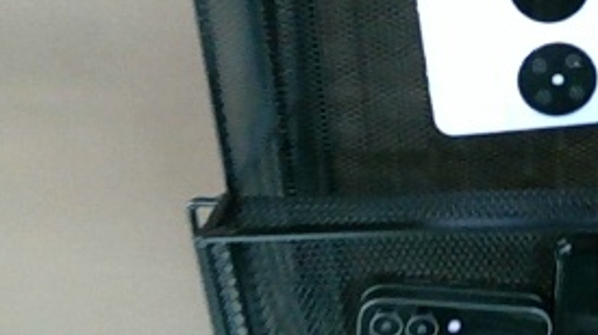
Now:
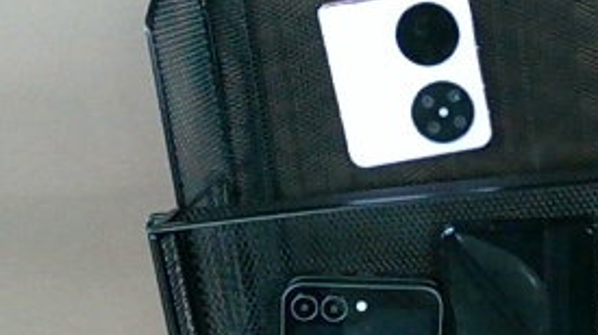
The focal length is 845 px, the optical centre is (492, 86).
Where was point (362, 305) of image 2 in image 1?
[455, 325]
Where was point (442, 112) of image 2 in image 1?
[556, 79]
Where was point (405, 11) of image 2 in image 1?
out of view
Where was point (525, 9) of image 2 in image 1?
out of view
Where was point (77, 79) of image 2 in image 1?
out of view
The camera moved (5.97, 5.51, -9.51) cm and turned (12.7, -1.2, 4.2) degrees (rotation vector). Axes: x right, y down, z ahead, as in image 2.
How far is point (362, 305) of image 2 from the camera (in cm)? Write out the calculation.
Same point in image 1: (455, 325)
Lens distortion: small
Corrected for the turn = (455, 325) rotated by (-12.7, 1.2, -4.2) degrees = (497, 546)
Disparity in y = 546 - 305 = 241 px
Pixels from centre = 546 - 86 = 460 px
Depth = (focal length × move down - pixels from centre × move ahead) / disparity = (845 × 5.51 - 460 × (-9.51)) / 241 = (4655.95 - (-4374.6)) / 241 = 9030.55 / 241 = 37.5 cm
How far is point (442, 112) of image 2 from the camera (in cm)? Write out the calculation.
Same point in image 1: (556, 79)
Lens distortion: small
Corrected for the turn = (556, 79) rotated by (-12.7, 1.2, -4.2) degrees = (582, 264)
Disparity in y = 264 - 112 = 152 px
Pixels from centre = 264 - 86 = 178 px
Depth = (focal length × move down - pixels from centre × move ahead) / disparity = (845 × 5.51 - 178 × (-9.51)) / 152 = (4655.95 - (-1692.78)) / 152 = 6348.73 / 152 = 41.8 cm
